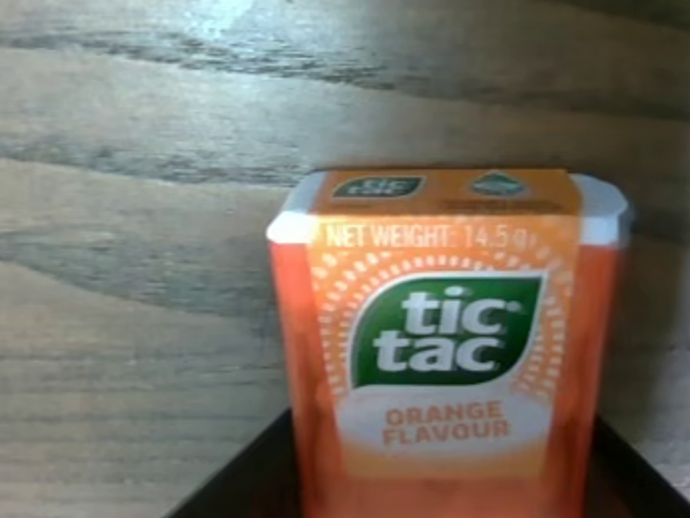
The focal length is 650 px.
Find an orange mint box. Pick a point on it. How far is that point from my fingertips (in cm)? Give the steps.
Where the fingertips would meet: at (430, 452), depth ≈ 9.6 cm
Orange mint box: at (449, 263), depth ≈ 6.7 cm
Ahead = object depth - fingertip depth = 6.7 - 9.6 = -2.9 cm
Right of the fingertips ≈ 0.2 cm
Down from the fingertips ≈ -3.0 cm
Straight-line distance = sqrt(ahead^2 + right^2 + down^2) = sqrt((-2.9)^2 + 0.2^2 + (-3.0)^2) = 4.2 cm
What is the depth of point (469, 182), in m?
0.077
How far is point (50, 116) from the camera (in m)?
0.080
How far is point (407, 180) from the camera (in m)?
0.077
